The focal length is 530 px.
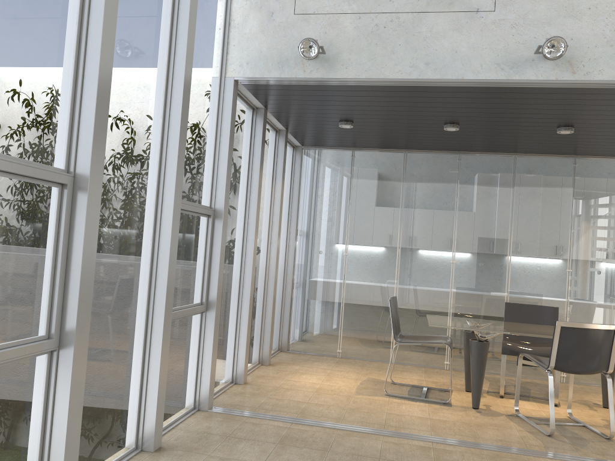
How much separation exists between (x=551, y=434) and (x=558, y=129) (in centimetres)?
280

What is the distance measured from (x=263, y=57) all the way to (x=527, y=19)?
201 centimetres

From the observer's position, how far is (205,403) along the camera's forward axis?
4244mm

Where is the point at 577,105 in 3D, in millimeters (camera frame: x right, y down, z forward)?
(2240, -1034, 4420)

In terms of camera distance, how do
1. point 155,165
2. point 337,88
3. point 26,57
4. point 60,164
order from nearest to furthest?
point 26,57 < point 60,164 < point 155,165 < point 337,88

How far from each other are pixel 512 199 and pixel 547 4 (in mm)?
3018

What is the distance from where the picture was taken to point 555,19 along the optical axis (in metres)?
3.89

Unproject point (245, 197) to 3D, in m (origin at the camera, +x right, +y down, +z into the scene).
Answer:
(-0.60, -0.32, 5.19)

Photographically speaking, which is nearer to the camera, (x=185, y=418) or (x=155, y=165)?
(x=155, y=165)

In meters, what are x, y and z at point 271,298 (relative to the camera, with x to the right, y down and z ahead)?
(-0.41, 0.77, 6.06)

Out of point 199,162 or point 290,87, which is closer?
point 199,162

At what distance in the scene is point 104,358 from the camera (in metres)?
2.94

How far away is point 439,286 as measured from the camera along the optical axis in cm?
660

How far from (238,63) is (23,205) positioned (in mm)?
2518

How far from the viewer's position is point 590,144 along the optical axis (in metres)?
5.76

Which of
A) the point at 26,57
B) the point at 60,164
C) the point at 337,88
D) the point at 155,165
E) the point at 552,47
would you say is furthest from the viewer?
the point at 337,88

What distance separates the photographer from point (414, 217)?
6.73 metres

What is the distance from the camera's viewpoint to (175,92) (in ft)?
11.3

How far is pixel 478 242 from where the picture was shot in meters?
6.55

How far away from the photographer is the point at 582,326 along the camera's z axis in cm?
421

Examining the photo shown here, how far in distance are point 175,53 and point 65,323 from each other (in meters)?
1.88

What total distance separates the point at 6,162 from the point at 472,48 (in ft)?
10.7

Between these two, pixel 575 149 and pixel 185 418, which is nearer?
pixel 185 418
